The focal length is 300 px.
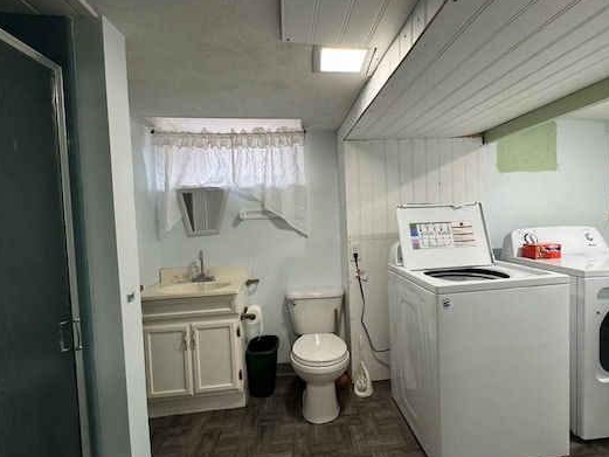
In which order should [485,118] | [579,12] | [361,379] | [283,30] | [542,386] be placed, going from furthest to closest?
[361,379], [485,118], [542,386], [283,30], [579,12]

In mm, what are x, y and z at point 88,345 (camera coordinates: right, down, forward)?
(-805, 441, 1210)

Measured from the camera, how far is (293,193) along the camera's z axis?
8.23 feet

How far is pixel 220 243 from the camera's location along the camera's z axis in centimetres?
256

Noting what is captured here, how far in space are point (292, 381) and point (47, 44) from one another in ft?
8.07

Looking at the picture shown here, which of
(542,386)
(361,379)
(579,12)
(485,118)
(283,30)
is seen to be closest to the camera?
(579,12)

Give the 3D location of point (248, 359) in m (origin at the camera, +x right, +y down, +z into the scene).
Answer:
(-0.41, 0.99, 2.30)

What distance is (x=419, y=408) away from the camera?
1618mm

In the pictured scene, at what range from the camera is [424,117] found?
172 centimetres

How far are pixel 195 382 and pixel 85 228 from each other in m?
1.39

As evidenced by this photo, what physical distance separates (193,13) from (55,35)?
19.9 inches

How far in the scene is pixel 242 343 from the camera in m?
2.20

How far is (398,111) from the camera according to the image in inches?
63.3

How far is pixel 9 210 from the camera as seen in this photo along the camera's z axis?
38.8 inches

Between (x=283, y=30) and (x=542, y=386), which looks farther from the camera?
(x=542, y=386)

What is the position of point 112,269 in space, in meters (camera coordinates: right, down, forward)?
(-0.71, 0.15, 1.20)

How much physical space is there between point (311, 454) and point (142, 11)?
2.17 meters

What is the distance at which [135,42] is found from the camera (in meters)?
1.27

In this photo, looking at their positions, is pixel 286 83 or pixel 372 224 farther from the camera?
pixel 372 224

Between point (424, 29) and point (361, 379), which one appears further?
point (361, 379)

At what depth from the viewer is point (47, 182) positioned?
43.5 inches

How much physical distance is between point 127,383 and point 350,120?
1821 mm

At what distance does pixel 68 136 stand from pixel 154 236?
1.41 metres
